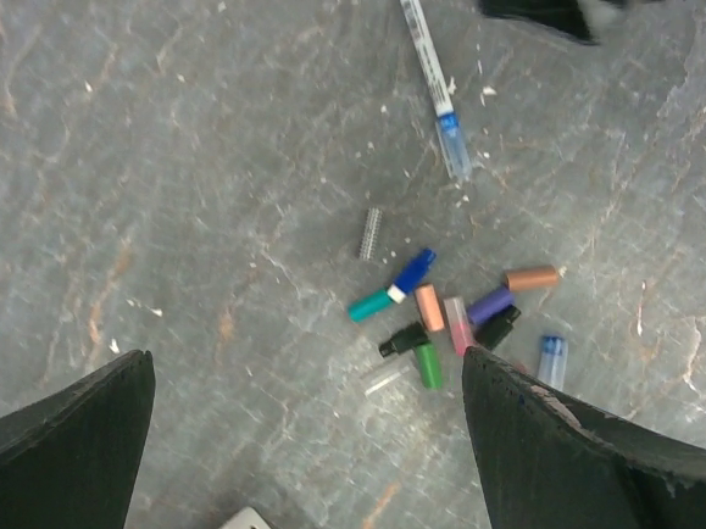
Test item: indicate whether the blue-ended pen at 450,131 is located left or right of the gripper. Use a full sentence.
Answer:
Aligning the TCP with the blue-ended pen at 450,131 requires a shift to the right.
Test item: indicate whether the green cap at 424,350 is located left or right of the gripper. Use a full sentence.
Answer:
Aligning the TCP with the green cap at 424,350 requires a shift to the right.
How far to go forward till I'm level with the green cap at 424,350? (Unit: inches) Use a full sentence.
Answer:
The forward offset of the green cap at 424,350 from the gripper's fingertips along the gripper's pointing direction is 4.5 inches.
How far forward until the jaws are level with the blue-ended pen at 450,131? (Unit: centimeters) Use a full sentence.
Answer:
In the pointing direction, the distance still to close between the jaws and the blue-ended pen at 450,131 is 22.4 centimeters.
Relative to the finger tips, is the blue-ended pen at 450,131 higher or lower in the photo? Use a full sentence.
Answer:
In the photo, the blue-ended pen at 450,131 appears higher than the finger tips.
